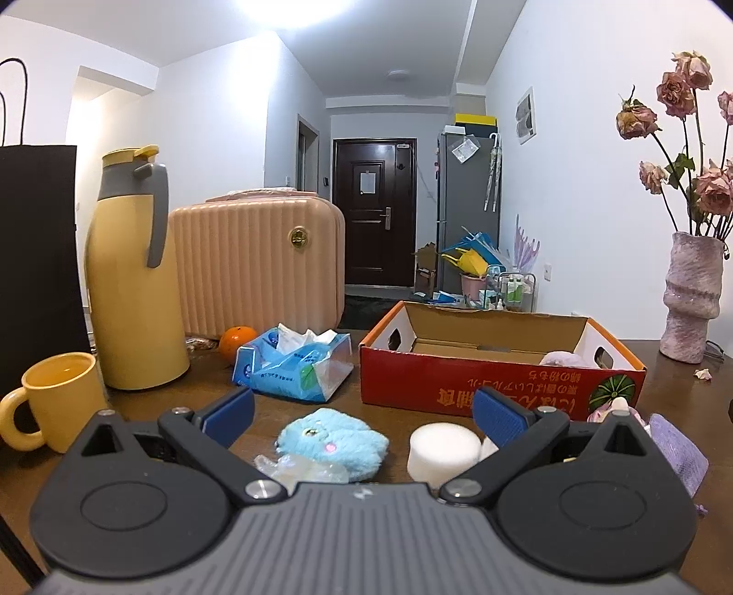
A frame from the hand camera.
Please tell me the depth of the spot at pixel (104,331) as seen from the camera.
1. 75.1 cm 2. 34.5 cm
2
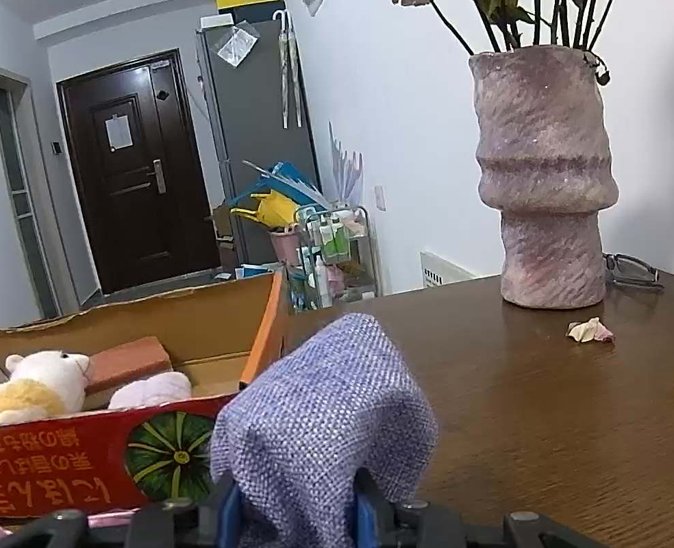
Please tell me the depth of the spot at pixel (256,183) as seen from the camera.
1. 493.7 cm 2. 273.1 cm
2
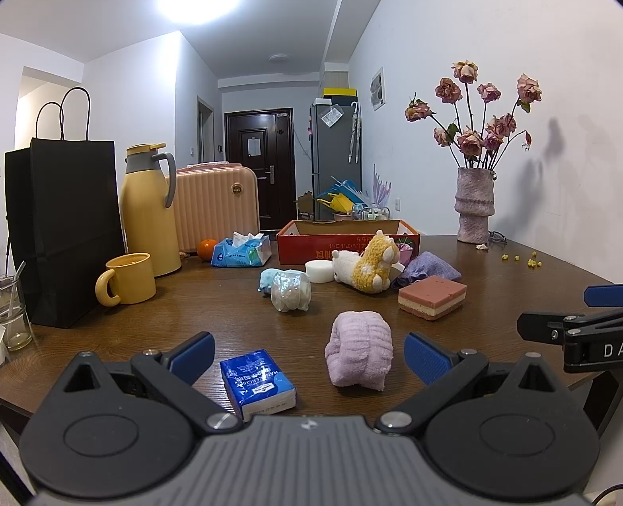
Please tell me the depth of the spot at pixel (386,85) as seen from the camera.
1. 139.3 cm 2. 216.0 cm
2
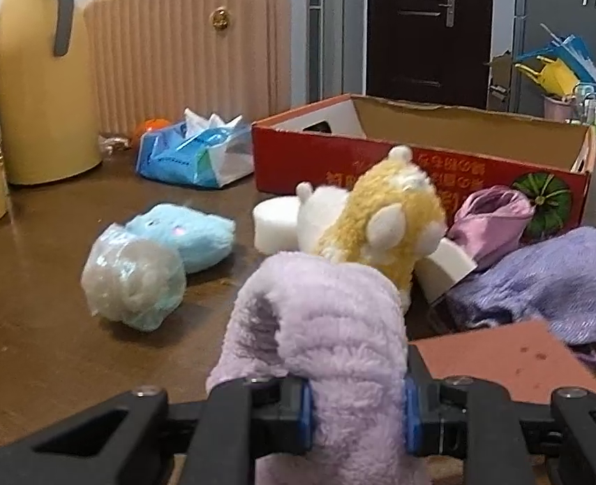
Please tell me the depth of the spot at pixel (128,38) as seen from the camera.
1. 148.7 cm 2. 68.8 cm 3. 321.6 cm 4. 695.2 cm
2
